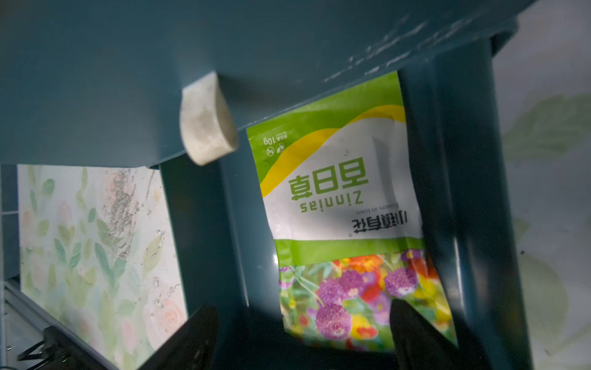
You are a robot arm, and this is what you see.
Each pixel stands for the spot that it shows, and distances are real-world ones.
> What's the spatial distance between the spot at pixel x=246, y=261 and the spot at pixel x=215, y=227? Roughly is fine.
4cm
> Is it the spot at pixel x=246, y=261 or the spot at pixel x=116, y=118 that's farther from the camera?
the spot at pixel x=246, y=261
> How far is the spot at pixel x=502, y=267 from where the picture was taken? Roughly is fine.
9cm
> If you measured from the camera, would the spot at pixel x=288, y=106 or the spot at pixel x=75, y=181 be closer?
the spot at pixel x=288, y=106
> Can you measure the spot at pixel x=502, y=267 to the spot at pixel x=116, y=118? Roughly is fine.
16cm
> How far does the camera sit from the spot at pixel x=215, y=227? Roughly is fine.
19cm
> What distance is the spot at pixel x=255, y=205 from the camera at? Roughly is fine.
19cm
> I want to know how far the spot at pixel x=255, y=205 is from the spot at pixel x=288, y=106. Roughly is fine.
12cm
